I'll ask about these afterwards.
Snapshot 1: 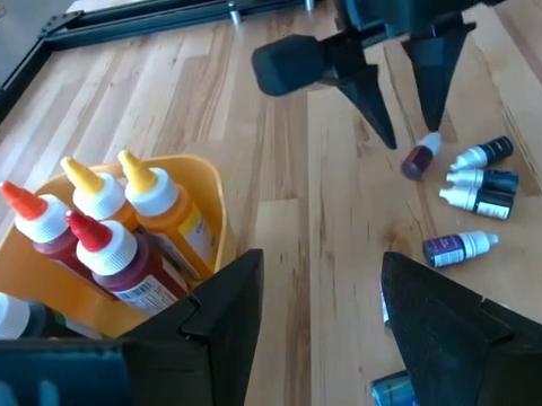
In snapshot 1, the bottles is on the right.
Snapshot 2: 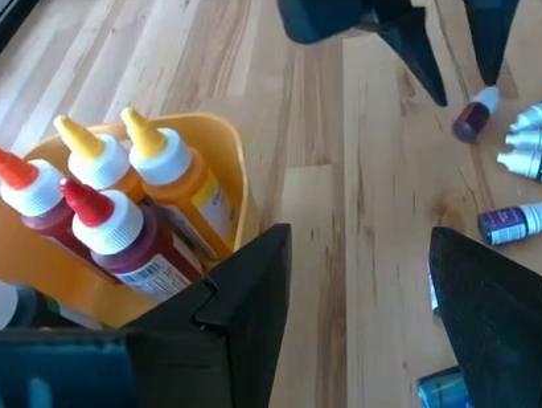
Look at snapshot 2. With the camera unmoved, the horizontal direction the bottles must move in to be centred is left.
